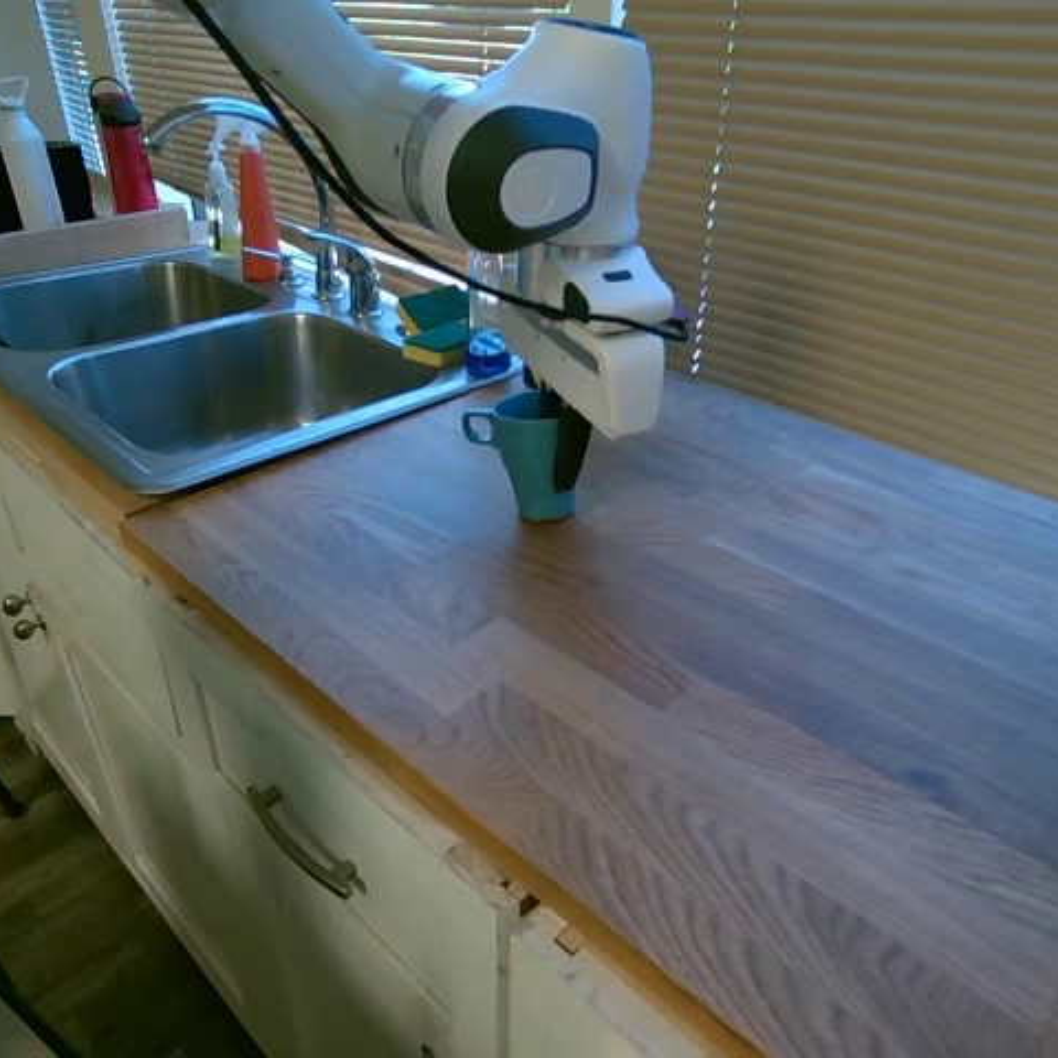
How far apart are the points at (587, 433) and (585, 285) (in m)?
0.150
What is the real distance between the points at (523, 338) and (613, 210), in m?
0.153
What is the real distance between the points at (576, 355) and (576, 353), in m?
0.002
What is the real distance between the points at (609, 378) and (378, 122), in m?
0.219
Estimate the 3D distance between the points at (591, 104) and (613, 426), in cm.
20.4
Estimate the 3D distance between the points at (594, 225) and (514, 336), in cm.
16.0
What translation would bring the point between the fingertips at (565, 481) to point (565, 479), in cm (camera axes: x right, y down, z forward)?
-0.1, -0.1, -1.5
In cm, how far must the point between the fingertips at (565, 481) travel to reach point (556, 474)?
1.8
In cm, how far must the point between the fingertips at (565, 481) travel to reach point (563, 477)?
1.8
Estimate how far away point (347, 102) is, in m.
0.546
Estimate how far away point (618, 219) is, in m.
0.579
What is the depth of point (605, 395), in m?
0.605
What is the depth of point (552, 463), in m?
0.730
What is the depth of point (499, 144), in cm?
48.6
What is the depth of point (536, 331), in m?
0.681
